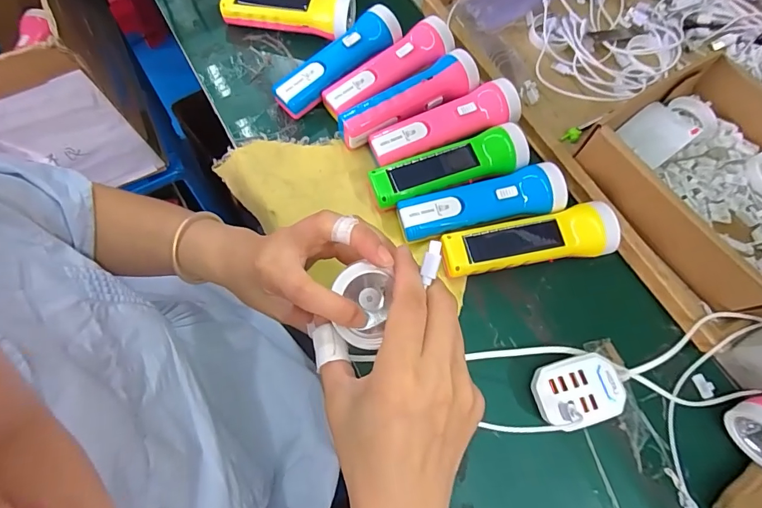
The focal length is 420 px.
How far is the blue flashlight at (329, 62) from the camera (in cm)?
49.1
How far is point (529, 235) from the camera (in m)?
0.40
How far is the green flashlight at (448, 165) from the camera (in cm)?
44.7
